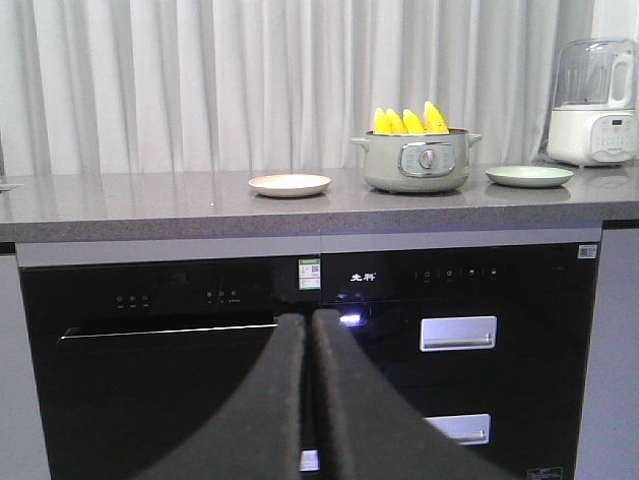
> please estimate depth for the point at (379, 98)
1548 mm
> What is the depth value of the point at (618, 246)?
1075 mm
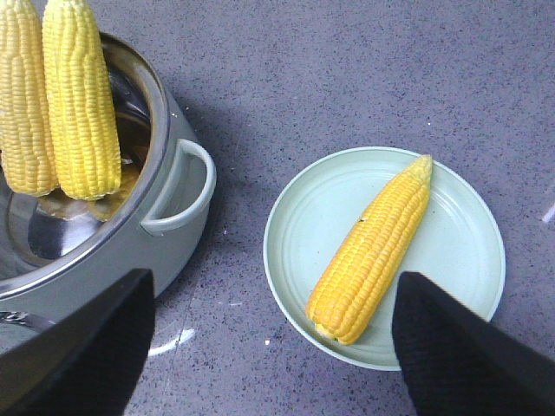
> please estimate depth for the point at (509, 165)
417 mm
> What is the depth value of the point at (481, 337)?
85 mm
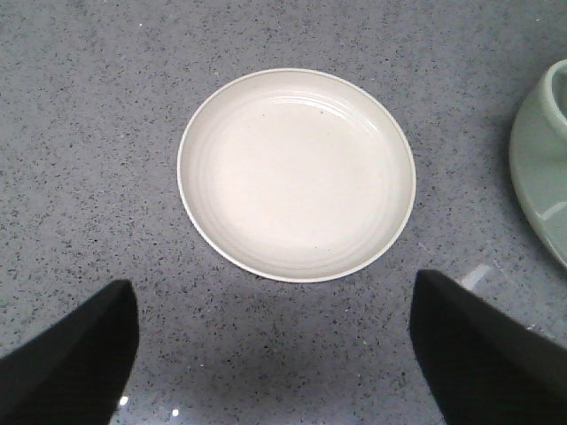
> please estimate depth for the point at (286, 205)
365 mm
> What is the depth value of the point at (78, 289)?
337 mm
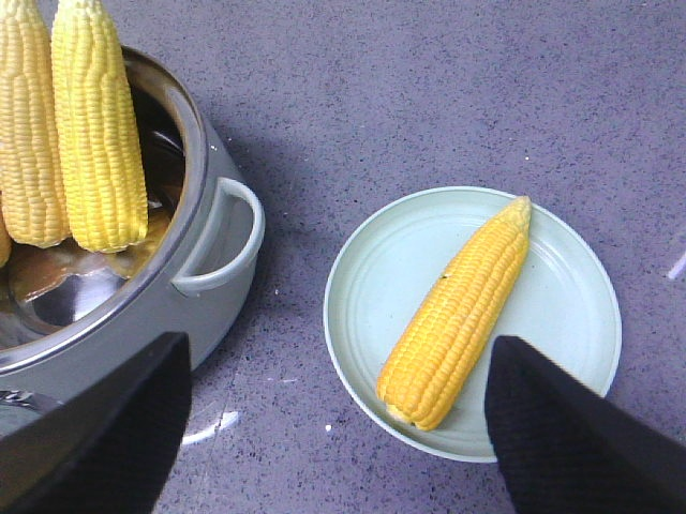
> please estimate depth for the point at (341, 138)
486 mm
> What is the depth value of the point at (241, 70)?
537 mm
